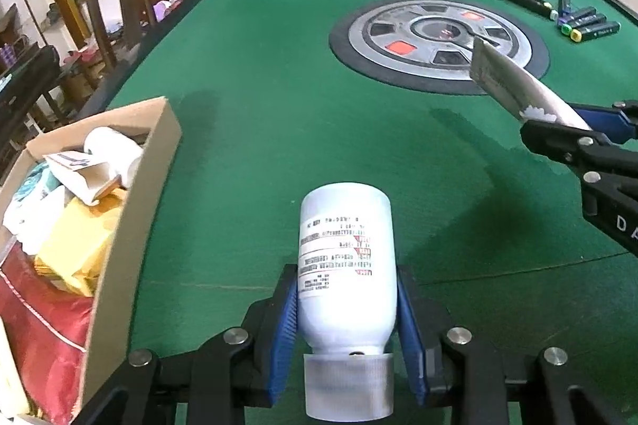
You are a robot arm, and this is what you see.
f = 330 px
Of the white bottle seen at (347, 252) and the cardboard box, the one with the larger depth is the cardboard box.
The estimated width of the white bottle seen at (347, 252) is 3.1 cm.
